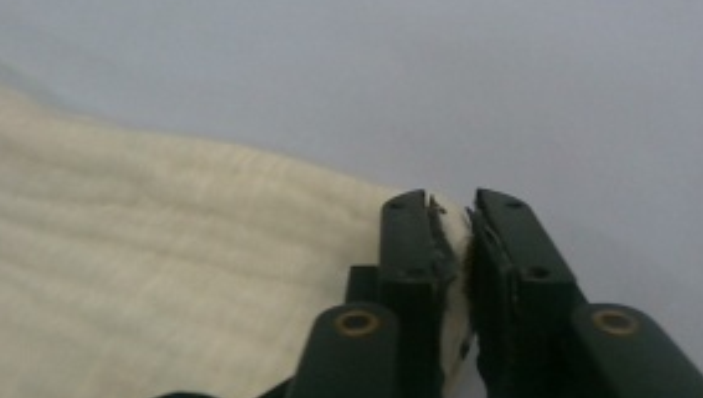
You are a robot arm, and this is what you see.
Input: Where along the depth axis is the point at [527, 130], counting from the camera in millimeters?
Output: 142
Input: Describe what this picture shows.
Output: A black two-fingered gripper is at the edge of a wrinkled cream cloth lying on a plain pale grey-blue surface.
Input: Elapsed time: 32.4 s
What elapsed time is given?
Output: 32.4 s
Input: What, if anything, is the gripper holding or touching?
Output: The gripper is pinching the edge of a cream-coloured cloth.
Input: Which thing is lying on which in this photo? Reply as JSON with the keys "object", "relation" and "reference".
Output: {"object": "cream cloth", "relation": "on", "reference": "pale grey-blue surface"}
